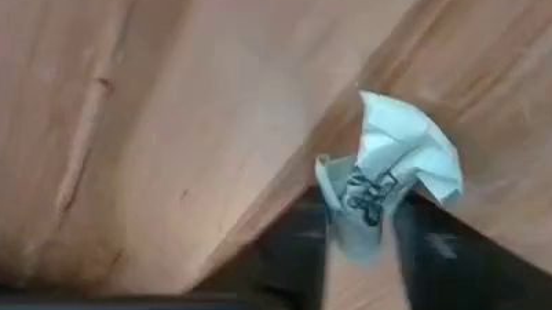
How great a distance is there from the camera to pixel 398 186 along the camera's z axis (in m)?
0.087

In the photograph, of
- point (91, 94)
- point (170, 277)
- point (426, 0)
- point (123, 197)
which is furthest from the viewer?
point (170, 277)

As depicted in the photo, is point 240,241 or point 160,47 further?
point 240,241

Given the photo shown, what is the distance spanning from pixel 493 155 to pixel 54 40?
8.3 centimetres

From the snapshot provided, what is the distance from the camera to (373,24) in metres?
0.068

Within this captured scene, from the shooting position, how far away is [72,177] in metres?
0.109

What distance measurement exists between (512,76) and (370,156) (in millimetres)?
29

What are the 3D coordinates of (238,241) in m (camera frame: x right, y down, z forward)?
(-0.009, 0.022, 0.115)

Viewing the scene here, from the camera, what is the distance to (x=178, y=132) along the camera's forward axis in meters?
0.092

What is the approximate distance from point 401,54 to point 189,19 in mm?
35

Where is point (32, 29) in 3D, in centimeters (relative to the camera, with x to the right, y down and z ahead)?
(-4.2, -2.2, 8.1)

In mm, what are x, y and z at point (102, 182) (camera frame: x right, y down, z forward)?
(-40, 6, 109)

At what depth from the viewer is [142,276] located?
136 mm

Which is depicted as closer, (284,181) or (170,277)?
(284,181)

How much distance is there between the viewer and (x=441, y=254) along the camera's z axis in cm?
7.5

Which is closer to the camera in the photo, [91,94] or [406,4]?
[406,4]

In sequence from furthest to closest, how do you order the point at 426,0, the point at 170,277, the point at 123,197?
the point at 170,277
the point at 123,197
the point at 426,0

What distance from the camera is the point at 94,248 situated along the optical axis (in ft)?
0.428

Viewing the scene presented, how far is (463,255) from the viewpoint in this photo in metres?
0.069

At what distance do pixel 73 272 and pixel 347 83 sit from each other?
108 mm

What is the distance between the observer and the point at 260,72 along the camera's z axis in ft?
0.256

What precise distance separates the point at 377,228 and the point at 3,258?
113mm

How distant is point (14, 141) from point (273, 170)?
2.23 inches
